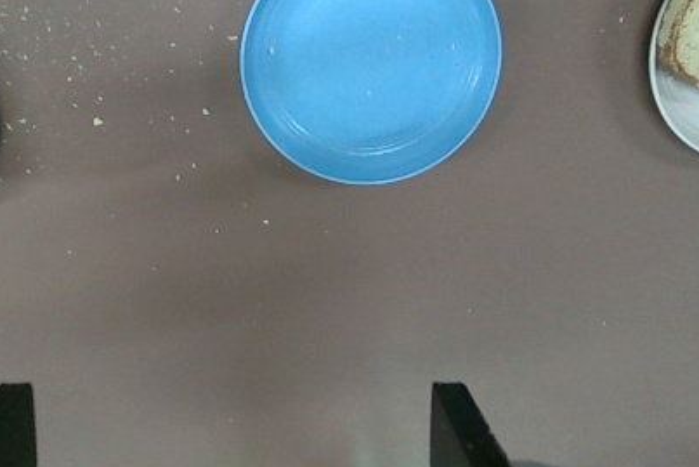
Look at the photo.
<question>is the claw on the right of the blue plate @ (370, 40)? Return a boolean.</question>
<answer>False</answer>
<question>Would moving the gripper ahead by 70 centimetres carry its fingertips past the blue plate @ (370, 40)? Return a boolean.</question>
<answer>True</answer>
